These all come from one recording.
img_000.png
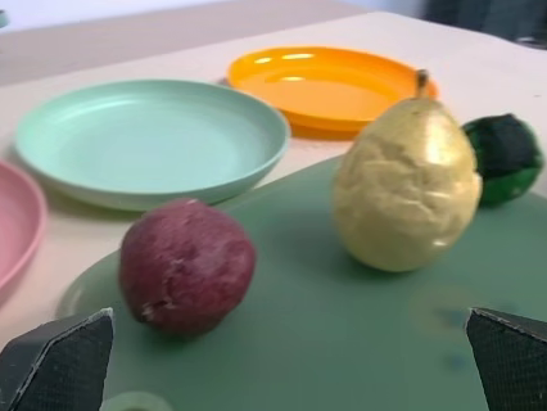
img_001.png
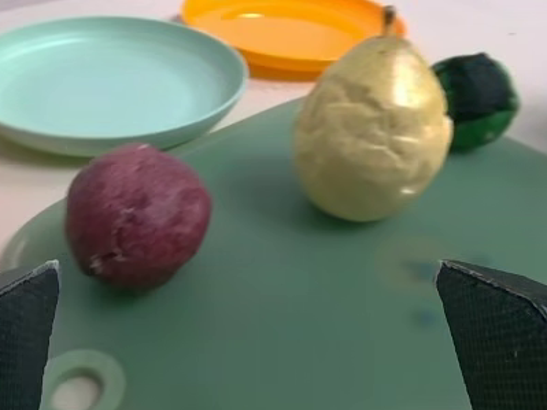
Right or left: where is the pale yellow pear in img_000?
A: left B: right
B
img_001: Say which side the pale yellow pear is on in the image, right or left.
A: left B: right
B
